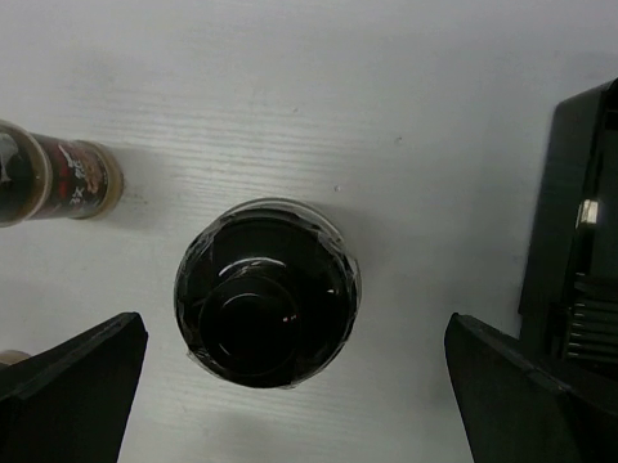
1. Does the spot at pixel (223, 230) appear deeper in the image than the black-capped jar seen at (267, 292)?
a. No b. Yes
b
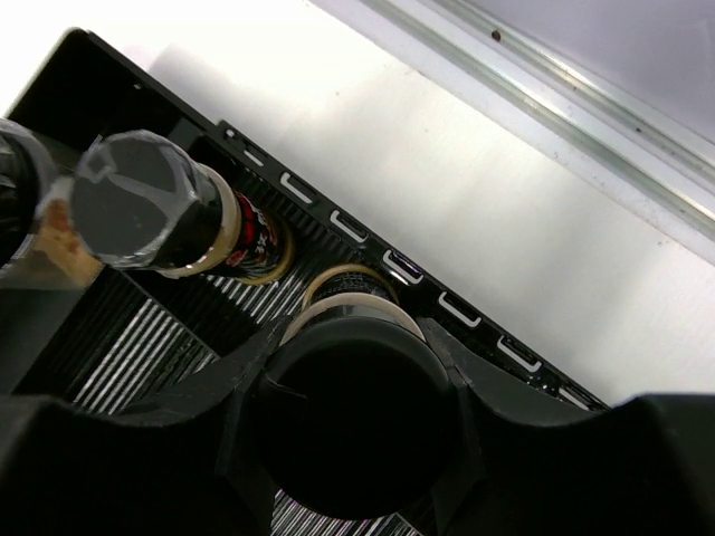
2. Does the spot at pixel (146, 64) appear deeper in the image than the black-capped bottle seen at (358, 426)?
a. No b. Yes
b
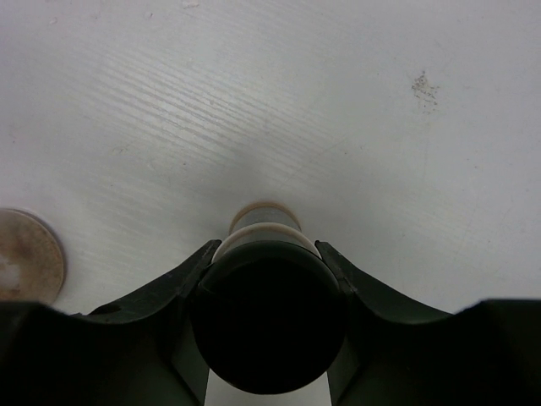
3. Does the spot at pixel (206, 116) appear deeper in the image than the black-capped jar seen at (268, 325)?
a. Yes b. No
a
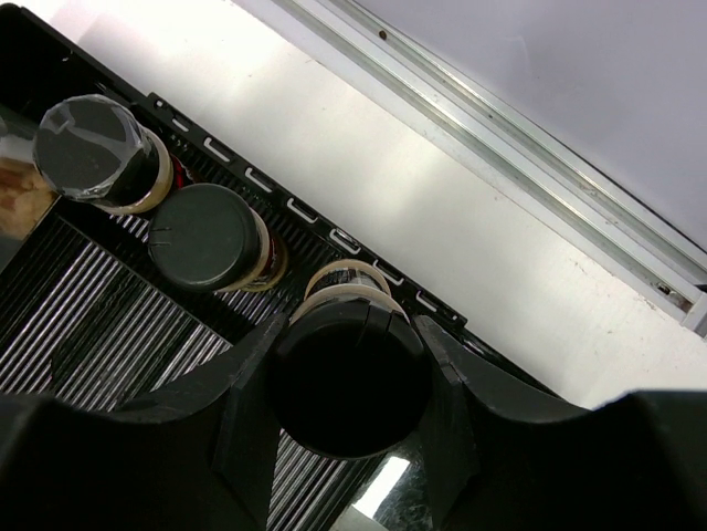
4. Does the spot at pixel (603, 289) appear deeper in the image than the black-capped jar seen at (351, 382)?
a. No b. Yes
b
